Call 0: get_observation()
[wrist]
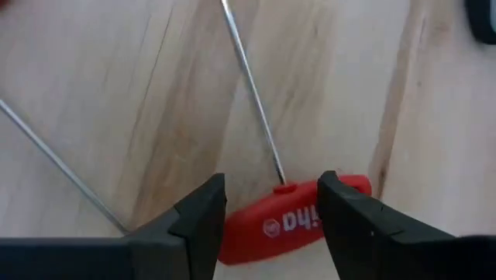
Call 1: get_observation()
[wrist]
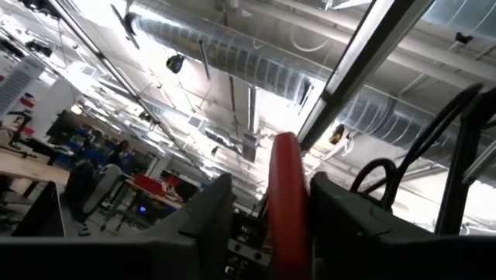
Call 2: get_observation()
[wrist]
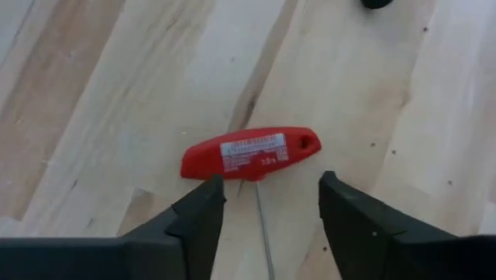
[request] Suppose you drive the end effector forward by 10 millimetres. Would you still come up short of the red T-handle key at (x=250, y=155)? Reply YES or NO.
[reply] YES.
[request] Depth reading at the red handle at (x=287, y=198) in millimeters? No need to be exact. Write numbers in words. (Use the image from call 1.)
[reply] Ninety-three millimetres.
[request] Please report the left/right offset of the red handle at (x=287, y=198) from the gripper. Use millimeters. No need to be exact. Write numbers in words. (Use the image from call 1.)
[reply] Four millimetres right.
